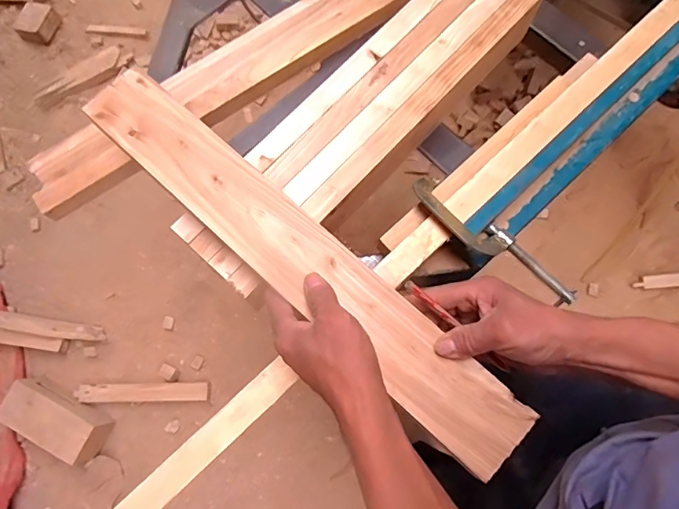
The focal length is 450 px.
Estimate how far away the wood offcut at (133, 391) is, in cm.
130.1
